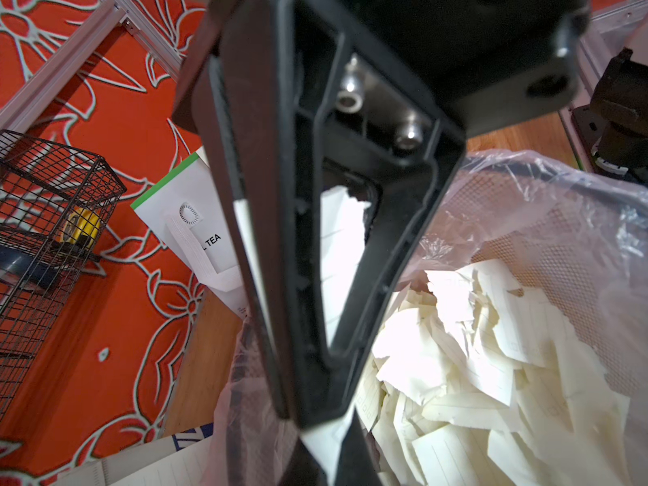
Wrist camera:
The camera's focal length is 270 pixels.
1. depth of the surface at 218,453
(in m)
about 0.155 m
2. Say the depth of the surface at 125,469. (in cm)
about 23.1 cm
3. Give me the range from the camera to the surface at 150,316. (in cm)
about 56.3 cm
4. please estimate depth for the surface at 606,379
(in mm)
about 163 mm
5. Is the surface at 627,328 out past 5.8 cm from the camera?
yes
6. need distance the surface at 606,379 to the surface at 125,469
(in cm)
about 35.3 cm
